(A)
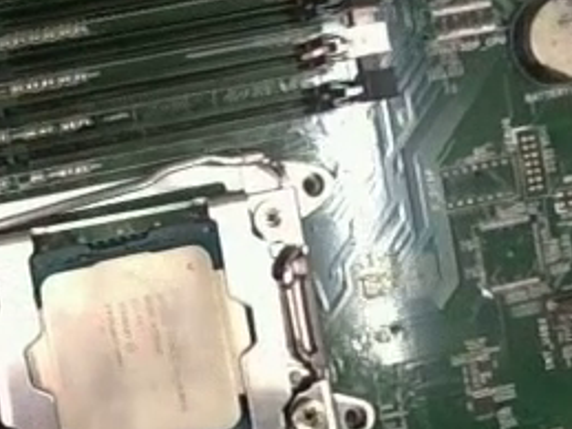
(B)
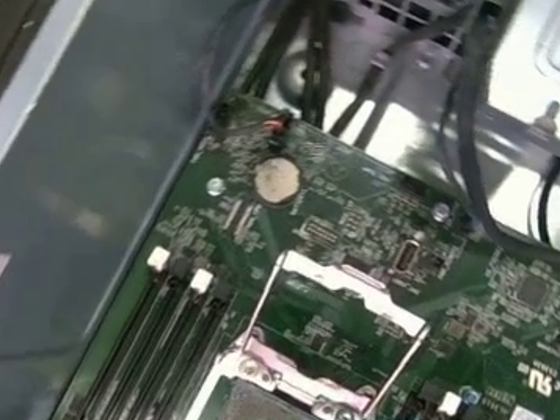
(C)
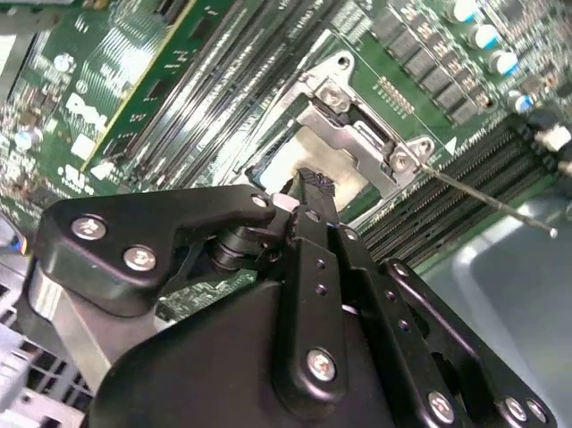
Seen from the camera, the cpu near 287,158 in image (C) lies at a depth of one hundred sixty-eight millimetres.
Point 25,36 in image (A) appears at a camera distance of one hundred eighty-seven millimetres.
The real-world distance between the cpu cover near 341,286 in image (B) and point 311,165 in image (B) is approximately fifty-six millimetres.
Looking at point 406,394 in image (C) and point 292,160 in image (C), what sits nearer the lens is point 406,394 in image (C).
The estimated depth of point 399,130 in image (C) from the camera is one hundred sixty-seven millimetres.
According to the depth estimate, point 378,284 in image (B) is two hundred seventy-two millimetres from the camera.
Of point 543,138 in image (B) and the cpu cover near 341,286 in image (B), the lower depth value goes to point 543,138 in image (B).
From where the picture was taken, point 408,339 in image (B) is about two hundred sixty-eight millimetres away.
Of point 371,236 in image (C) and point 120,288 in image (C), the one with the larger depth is point 371,236 in image (C).
